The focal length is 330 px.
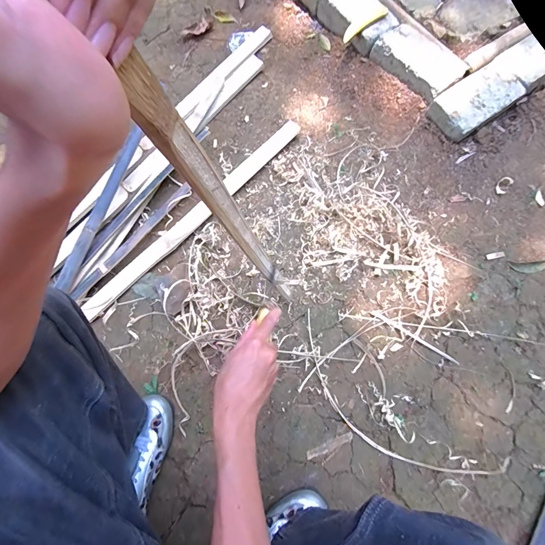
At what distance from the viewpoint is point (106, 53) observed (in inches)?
4.77

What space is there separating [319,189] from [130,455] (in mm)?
606

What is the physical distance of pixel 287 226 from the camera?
28.17 inches

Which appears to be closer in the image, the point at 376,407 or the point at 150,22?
the point at 376,407

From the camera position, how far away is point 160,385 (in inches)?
25.17

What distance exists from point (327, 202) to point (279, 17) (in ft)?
2.074

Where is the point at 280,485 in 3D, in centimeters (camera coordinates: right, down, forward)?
(1.4, 37.7, 58.0)

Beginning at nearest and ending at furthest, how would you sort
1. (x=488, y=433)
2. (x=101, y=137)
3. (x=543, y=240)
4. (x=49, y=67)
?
(x=49, y=67), (x=101, y=137), (x=488, y=433), (x=543, y=240)

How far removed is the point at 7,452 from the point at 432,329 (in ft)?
2.149

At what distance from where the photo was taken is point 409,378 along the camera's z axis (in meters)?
0.624

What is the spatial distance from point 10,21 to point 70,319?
1.013 feet

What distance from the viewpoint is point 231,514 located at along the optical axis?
32.4 cm

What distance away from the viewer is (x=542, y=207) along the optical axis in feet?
2.358

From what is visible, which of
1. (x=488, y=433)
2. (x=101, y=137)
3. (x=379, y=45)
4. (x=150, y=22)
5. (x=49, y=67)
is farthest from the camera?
(x=150, y=22)

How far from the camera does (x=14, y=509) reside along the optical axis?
0.987 feet

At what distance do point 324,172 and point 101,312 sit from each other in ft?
1.868

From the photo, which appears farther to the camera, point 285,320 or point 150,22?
point 150,22

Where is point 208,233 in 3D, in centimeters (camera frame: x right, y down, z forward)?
(-14.2, -8.6, 72.1)

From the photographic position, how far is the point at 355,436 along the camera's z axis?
60.1 cm

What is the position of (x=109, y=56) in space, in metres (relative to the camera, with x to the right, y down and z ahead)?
(-0.062, -0.083, 0.124)

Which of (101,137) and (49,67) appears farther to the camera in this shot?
(101,137)

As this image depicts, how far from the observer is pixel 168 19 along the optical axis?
0.948 m

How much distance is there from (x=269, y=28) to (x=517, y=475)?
1.181 m
